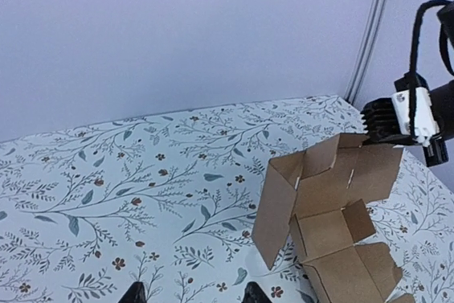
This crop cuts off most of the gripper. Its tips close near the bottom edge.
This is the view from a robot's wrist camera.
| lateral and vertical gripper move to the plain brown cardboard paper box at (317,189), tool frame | 16.5 cm to the right / 9.9 cm down |
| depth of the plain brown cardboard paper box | 34.2 cm |
